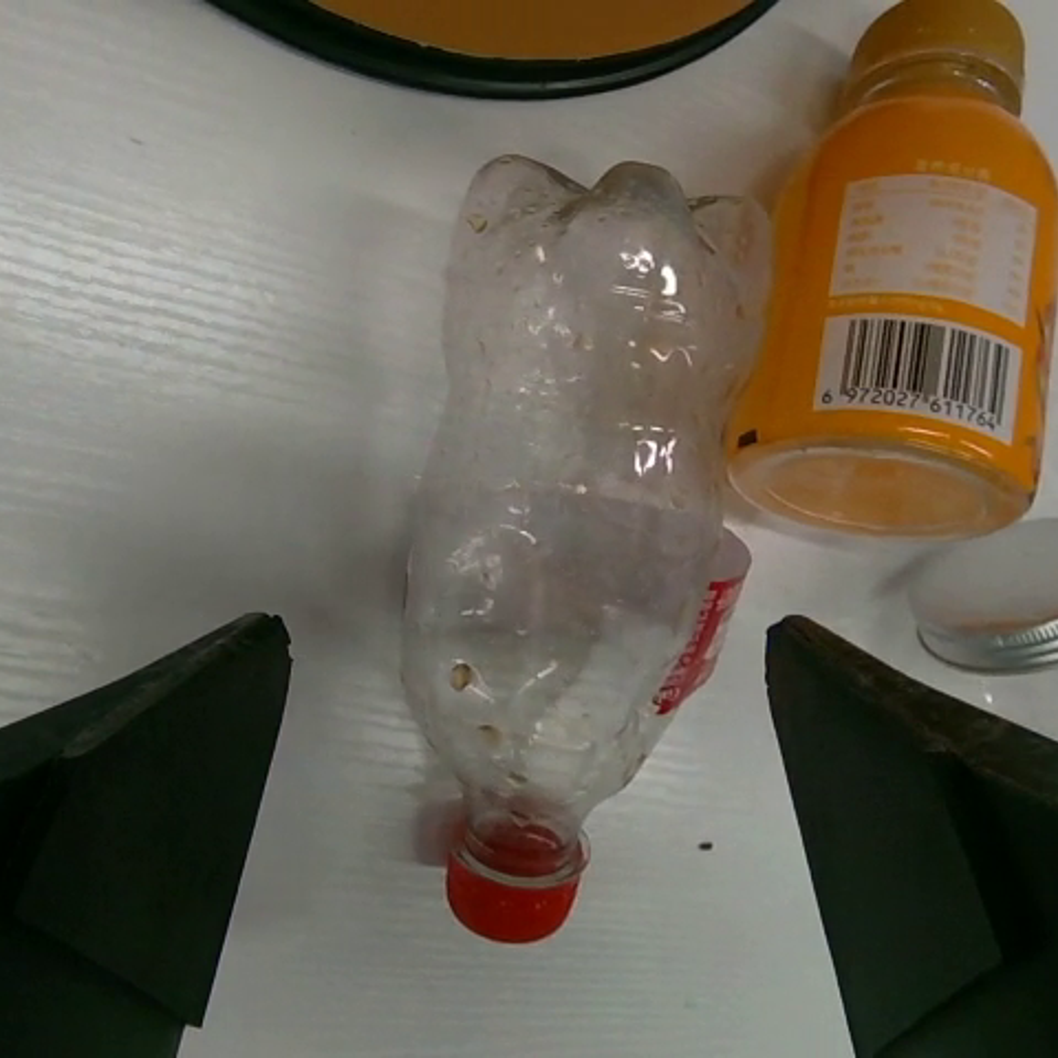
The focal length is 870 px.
Prompt: Nudge the red cap at pixel column 512, row 900 a little rightward in the picture: are the orange bottle at pixel column 920, row 289 and the red cap at pixel column 512, row 900 then further apart or closer together?
Response: closer together

Prompt: Between the orange bottle at pixel column 920, row 289 and the red cap at pixel column 512, row 900, which would max() with key set to pixel x return, the orange bottle at pixel column 920, row 289 or the red cap at pixel column 512, row 900?
Response: the orange bottle

